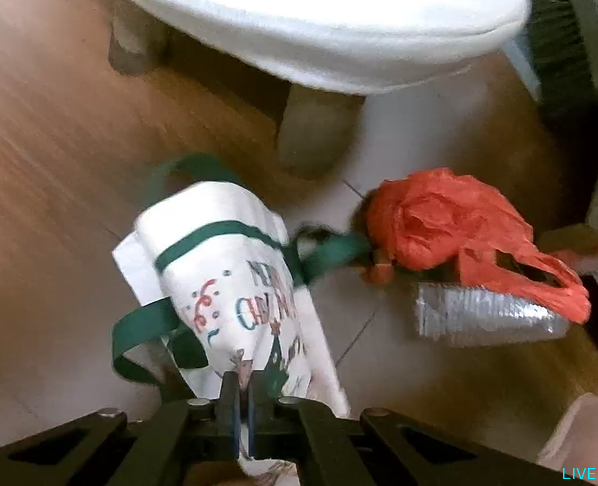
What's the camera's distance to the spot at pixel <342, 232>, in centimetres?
About 31.9 cm.
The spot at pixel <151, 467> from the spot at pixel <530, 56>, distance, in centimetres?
About 55.8 cm.
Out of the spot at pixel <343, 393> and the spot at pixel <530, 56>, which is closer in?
The spot at pixel <343, 393>.
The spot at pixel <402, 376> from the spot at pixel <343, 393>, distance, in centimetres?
About 5.4 cm.
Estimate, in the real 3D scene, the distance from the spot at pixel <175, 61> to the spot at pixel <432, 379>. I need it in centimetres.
About 34.8 cm.
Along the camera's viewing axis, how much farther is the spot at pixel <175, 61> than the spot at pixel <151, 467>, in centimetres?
About 25.1 cm.
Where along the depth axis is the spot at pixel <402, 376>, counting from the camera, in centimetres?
About 31.2 cm.
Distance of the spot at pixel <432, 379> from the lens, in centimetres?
About 31.9 cm.
